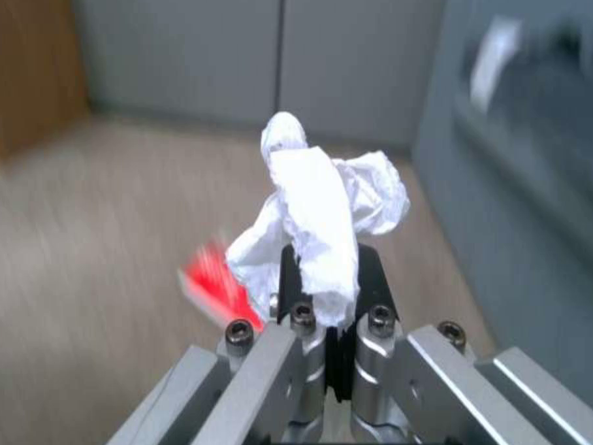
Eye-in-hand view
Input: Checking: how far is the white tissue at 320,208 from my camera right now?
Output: It's roughly 12.1 cm from the lens.
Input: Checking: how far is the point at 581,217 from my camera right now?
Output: It's roughly 31.6 cm from the lens.
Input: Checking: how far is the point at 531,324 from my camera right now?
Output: It's roughly 38.3 cm from the lens.
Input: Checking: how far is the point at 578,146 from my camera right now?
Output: It's roughly 33.8 cm from the lens.
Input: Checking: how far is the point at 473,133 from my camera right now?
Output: It's roughly 56.3 cm from the lens.
